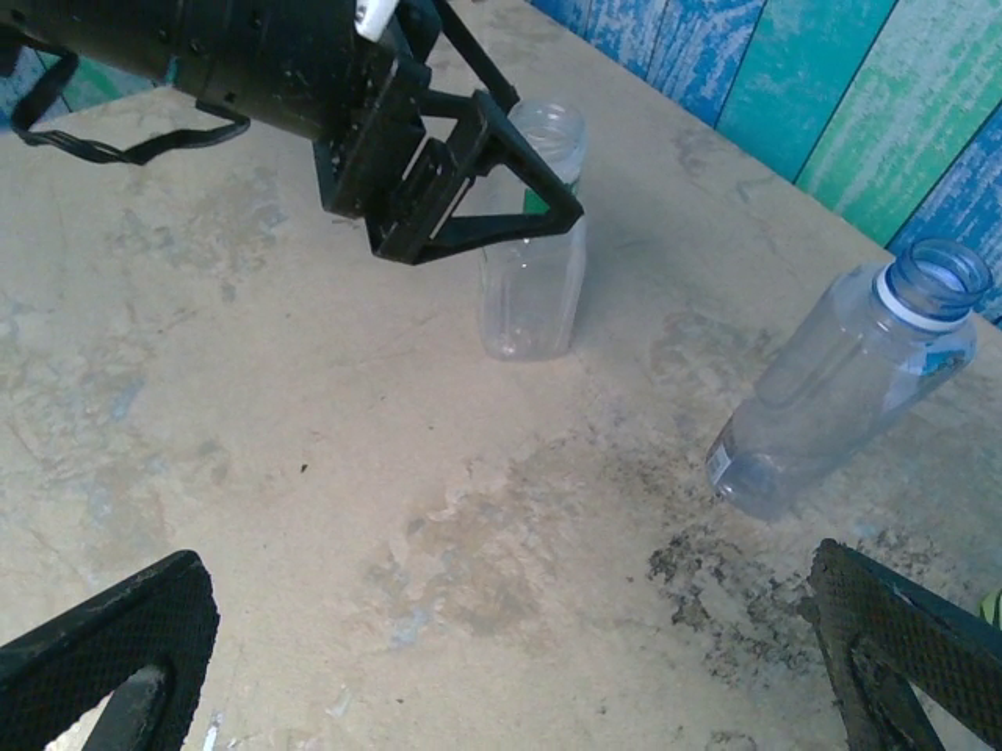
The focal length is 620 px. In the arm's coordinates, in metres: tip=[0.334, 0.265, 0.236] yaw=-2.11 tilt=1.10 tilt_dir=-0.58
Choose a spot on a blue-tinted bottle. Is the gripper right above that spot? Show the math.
Blue-tinted bottle: pixel (836, 390)
Spot straight below the gripper: (479, 728)
Offset right in the picture ≈ 0.139 m
Offset up in the picture ≈ 0.107 m
Picture right, in the arm's axes = (cos(yaw), sin(yaw)) = (cos(-2.11), sin(-2.11)) = (-0.513, -0.858)
Picture up, in the arm's axes = (-sin(yaw), cos(yaw)) = (0.858, -0.513)
Move = offset right × picture right + offset up × picture up = 0.139 × (-0.513, -0.858) + 0.107 × (0.858, -0.513) = (0.020, -0.174) m
New position = tip + move = (0.334, 0.265) + (0.020, -0.174) = (0.354, 0.091) m
Distance to move = √(0.020² + (-0.174)²) = 0.175 m
Lined up (within 0.02 m)? 0.175 ≥ 0.02, so no
